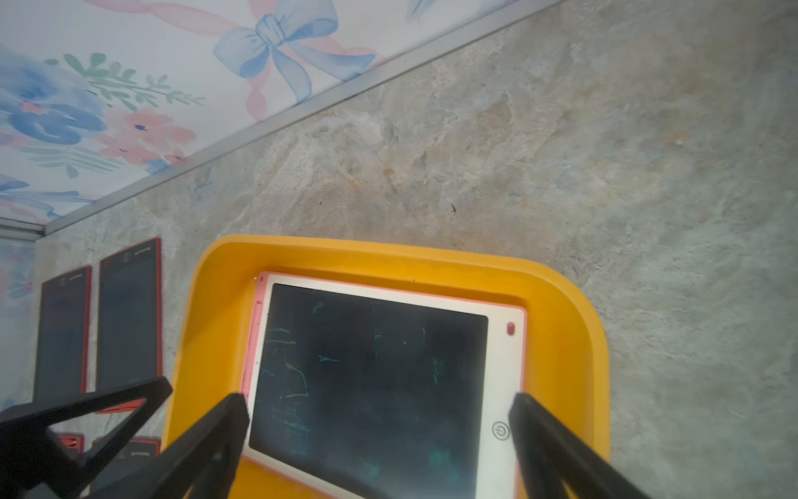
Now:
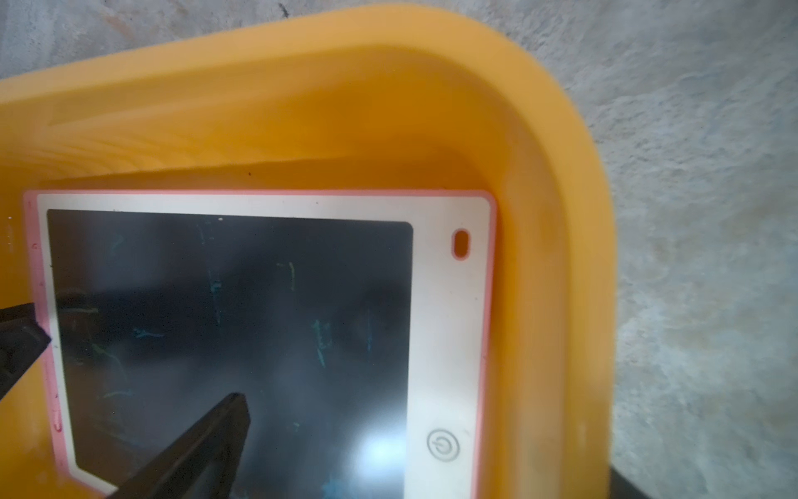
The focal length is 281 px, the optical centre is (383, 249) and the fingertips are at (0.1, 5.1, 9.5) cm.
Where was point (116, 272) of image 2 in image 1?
[313, 322]
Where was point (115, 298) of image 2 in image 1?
[308, 337]
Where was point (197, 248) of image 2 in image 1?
[369, 315]
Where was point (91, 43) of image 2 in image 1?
[333, 188]
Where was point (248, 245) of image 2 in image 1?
[400, 317]
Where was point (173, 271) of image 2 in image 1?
[352, 325]
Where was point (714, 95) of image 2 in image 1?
[690, 323]
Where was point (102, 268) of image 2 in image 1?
[303, 319]
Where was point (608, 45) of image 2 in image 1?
[633, 281]
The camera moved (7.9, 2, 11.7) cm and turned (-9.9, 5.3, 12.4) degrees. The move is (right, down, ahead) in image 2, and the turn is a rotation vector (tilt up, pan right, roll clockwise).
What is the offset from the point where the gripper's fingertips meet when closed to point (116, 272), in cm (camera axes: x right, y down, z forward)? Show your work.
Same point in image 1: (313, 322)
Lens distortion: small
With the camera's turn undone = (313, 322) rotated by (9.9, -5.3, -12.4) degrees = (300, 289)
Disparity in x = 300 - 116 = 184 px
Pixels from centre = 300 - 383 = -83 px
Depth = (focal length × move right - pixels from centre × move ahead) / disparity = (281 × 7.9 - (-83) × 11.7) / 184 = (2219.9 - (-971.1)) / 184 = 3191 / 184 = 17.3 cm
Right of the camera = (x - centre x) × depth / focal length = (116 - 383) × 17.3 / 281 = -16.4 cm
Down from the camera = (y - centre y) × depth / focal length = (272 - 249) × 17.3 / 281 = 1.4 cm
Offset = (right, down, depth) - fingertips = (-16.4, 1.4, 17.3) - (0.1, 5.1, 9.5) = (-16.5, -3.7, 7.8) cm
Between the fingers? no
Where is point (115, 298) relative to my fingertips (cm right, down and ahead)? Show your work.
Same point in image 1: (308, 337)
Lens distortion: small
With the camera's turn undone = (308, 337) rotated by (9.9, -5.3, -12.4) degrees = (299, 304)
Disparity in x = 299 - 115 = 184 px
Pixels from centre = 299 - 383 = -84 px
Depth = (focal length × move right - pixels from centre × move ahead) / disparity = (281 × 7.9 - (-84) × 11.7) / 184 = (2219.9 - (-982.8)) / 184 = 3202.7 / 184 = 17.4 cm
Right of the camera ≈ -16.7 cm
Down from the camera ≈ 2.8 cm
Offset = (right, down, depth) - fingertips = (-16.7, 2.8, 17.4) - (0.1, 5.1, 9.5) = (-16.8, -2.3, 7.9) cm
Between the fingers? no
